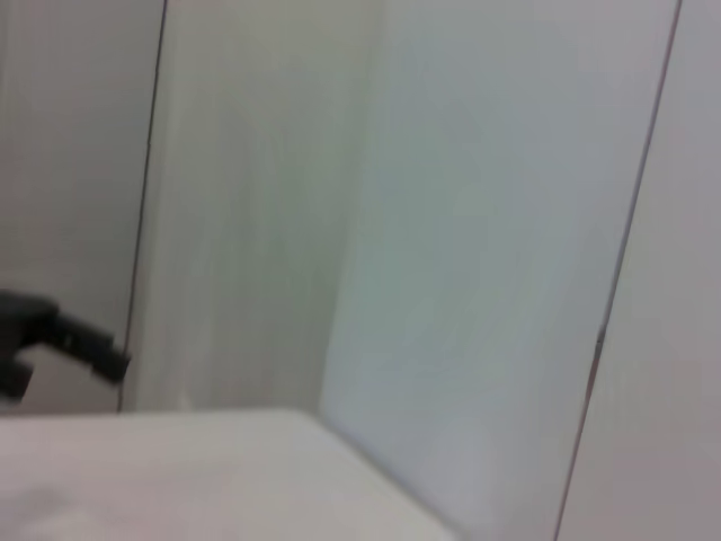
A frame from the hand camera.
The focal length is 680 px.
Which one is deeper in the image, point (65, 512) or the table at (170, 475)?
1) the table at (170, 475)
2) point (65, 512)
1
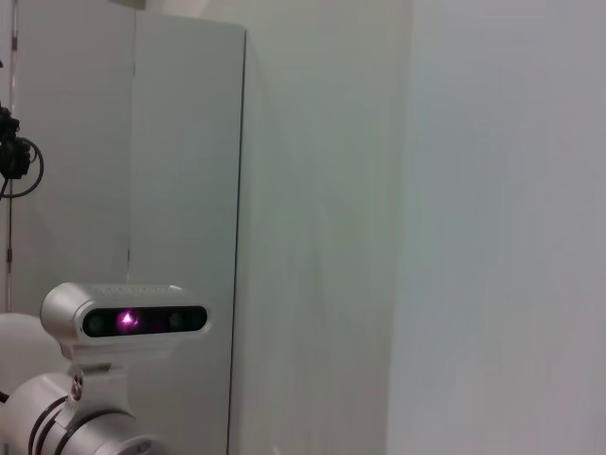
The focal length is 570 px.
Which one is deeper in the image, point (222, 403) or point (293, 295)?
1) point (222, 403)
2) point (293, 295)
1
